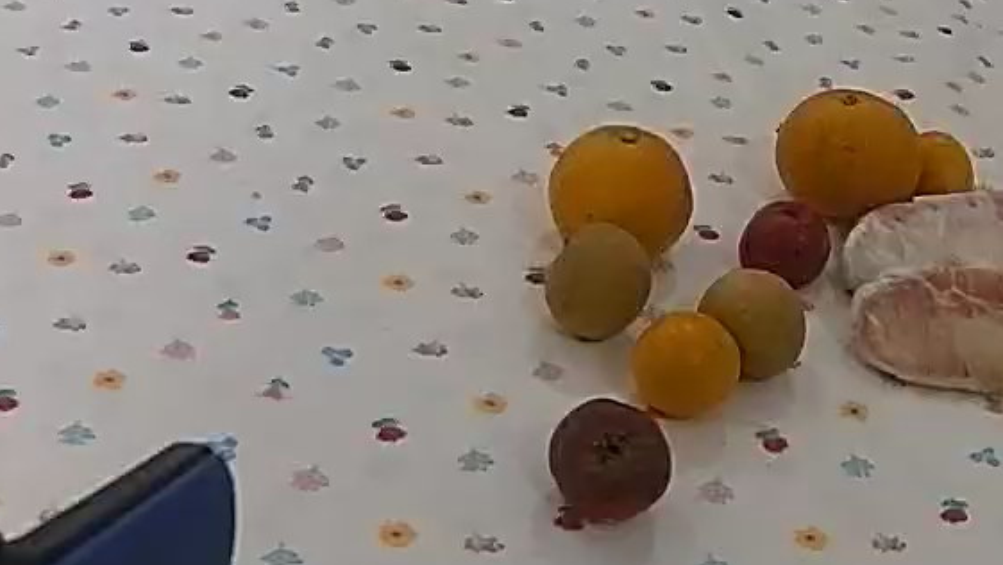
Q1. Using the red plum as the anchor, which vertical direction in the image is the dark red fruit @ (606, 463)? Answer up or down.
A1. down

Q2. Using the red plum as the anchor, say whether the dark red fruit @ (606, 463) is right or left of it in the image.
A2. left

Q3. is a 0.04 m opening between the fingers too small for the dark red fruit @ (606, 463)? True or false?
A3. False.

